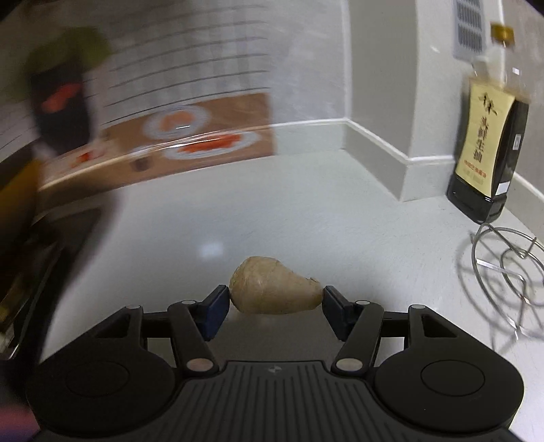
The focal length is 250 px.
[request] Is the surface at (250,179) or is the surface at (423,332) the farther one from the camera?
[reply] surface at (250,179)
[request] From where the camera sits, does the surface at (268,142) lie nearer than the surface at (397,51)?
[reply] No.
[request] I want to know how far the surface at (454,188) is from the camera. Answer in mm. Just the number.
[reply] 295
[request] How long would a straight line from the surface at (423,332) to the surface at (316,107) be? Answer in mm. Just the number.
[reply] 439
[request] Please tell me the depth of the surface at (147,190) as seen from the camera. Answer in mm. Just the number.
[reply] 396
